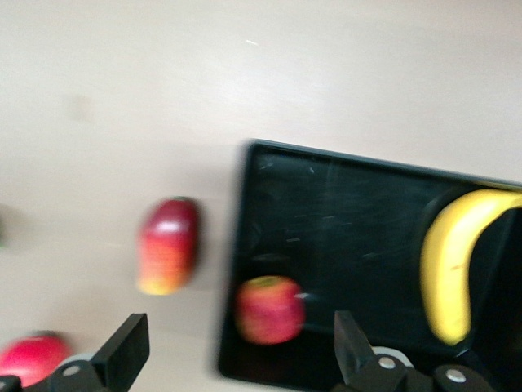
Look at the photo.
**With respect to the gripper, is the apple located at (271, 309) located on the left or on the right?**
right

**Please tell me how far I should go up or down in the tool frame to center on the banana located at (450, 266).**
2.6 cm down

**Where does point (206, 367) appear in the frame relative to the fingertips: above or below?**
below

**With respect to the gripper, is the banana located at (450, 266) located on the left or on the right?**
right

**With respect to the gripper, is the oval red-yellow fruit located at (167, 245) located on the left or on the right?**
left

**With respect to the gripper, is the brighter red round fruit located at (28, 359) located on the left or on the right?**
left

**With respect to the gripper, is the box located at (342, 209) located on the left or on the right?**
right

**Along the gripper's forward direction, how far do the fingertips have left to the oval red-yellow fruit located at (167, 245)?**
around 17.2 cm

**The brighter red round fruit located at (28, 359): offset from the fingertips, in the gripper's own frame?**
27.7 cm left, 15.2 cm down, 20.7 cm forward

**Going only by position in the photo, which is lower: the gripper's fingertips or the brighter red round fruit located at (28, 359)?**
the brighter red round fruit located at (28, 359)

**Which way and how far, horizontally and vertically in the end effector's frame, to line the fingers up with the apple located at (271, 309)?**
1.9 cm right, 7.7 cm down

